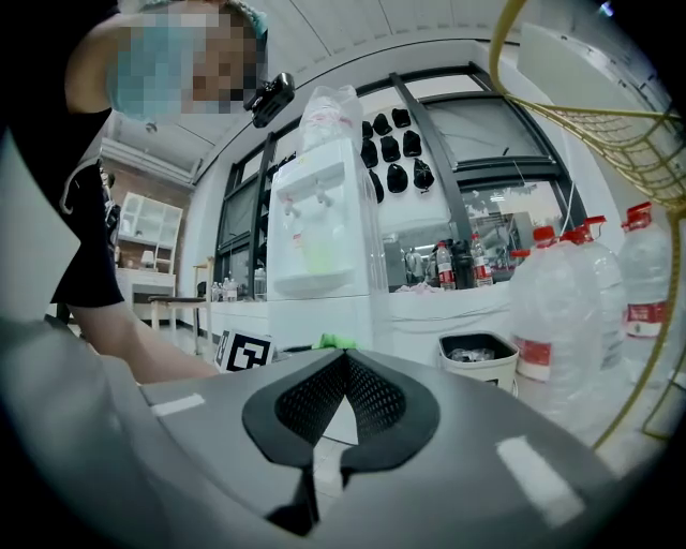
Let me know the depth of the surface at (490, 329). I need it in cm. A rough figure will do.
44 centimetres

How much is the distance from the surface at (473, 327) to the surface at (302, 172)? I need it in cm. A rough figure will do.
76 centimetres

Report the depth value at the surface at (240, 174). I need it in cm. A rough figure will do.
203 centimetres

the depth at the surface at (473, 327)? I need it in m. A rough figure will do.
0.47 metres

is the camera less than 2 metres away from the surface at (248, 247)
Yes

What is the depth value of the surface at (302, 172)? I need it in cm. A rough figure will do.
42 centimetres

